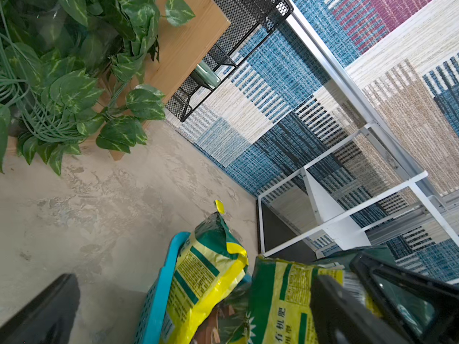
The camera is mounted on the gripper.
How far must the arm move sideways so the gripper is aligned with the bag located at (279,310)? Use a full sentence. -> Taken left-right from the claw, the bag located at (279,310) is located 6.0 cm right.
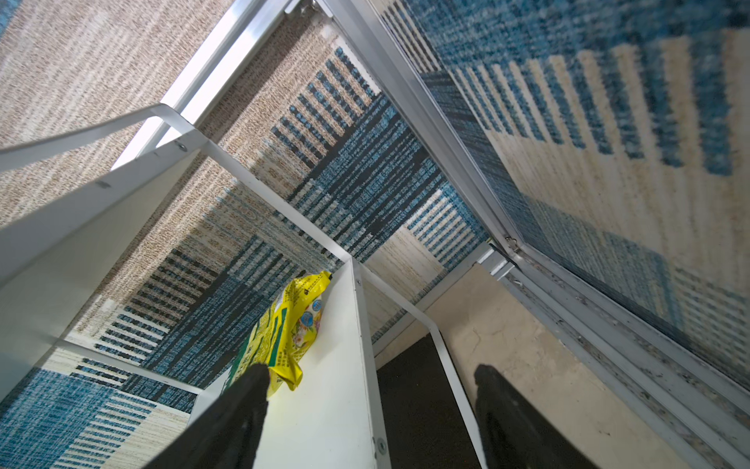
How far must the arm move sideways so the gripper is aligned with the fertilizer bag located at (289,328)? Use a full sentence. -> Taken left-right from the claw, the fertilizer bag located at (289,328) is located 6.8 cm left.
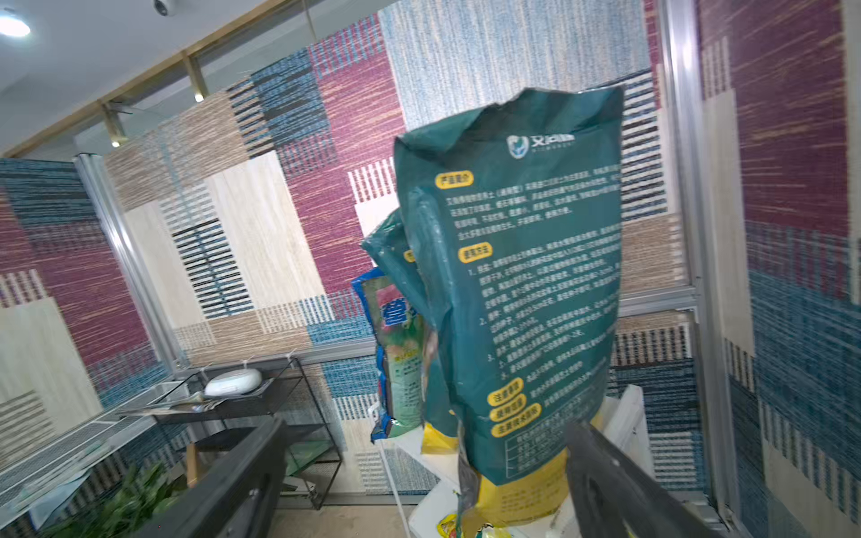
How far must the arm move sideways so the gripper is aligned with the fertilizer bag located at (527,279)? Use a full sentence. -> Taken left-right from the claw, the fertilizer bag located at (527,279) is located 7.3 cm right.
